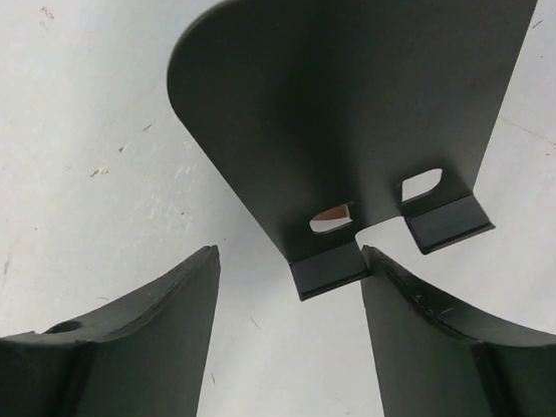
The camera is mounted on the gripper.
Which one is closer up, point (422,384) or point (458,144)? Point (422,384)
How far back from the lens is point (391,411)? 10.2cm
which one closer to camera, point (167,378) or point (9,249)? Point (167,378)
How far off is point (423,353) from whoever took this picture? 7.7cm
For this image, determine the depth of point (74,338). 6.8cm
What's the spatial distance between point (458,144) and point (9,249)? 19.4cm
